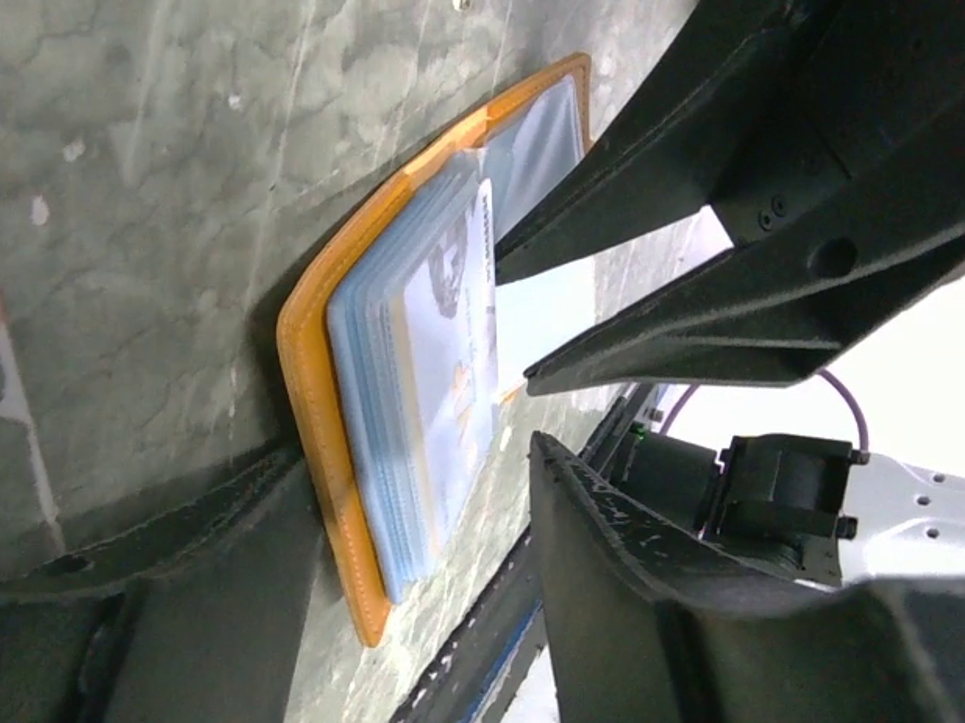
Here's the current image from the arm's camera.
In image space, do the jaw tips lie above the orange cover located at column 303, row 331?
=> no
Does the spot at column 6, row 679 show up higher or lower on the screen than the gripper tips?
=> lower
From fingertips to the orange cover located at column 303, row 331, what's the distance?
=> 1.6 in
